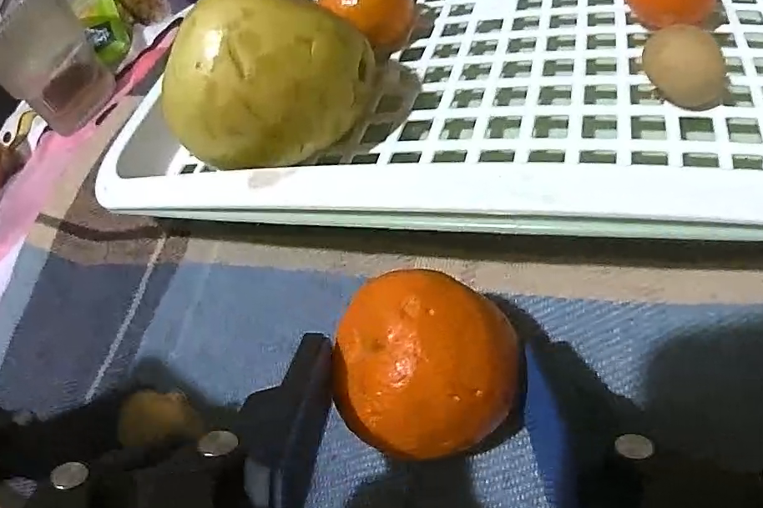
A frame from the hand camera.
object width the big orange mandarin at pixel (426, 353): 4.1 cm
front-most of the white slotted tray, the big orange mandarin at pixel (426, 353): The big orange mandarin
